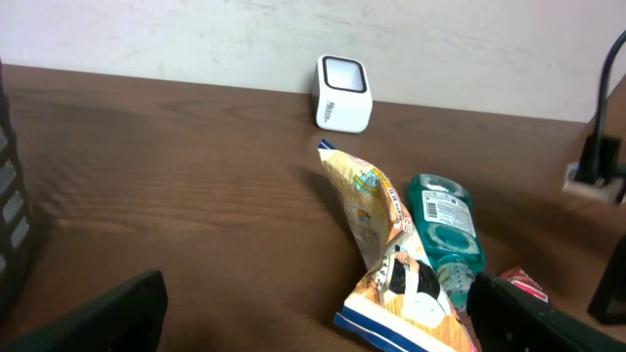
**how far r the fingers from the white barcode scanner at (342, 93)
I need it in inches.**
17.2

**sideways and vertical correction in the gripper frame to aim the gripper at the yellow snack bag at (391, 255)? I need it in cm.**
5.5 right, 7.8 down

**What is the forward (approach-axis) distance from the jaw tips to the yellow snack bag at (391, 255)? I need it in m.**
0.109

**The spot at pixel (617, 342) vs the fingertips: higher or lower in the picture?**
lower

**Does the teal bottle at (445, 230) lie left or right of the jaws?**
right

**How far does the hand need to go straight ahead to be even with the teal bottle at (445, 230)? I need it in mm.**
198

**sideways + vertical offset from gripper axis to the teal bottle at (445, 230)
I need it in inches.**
5.3 right, 4.8 down

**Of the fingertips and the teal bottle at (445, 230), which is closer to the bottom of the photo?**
the fingertips

